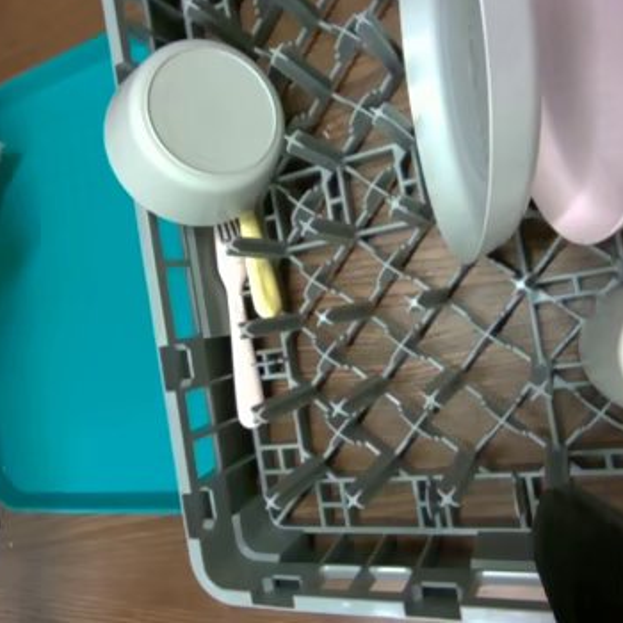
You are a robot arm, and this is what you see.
Would a person facing the camera need to reach to their right to get the small bowl seen at (194, 114)?
Answer:
Yes
If someone blew on the small bowl seen at (194, 114) from the side facing away from the middle of the photo, which way would it drift in the image, left or right?
Answer:
Right
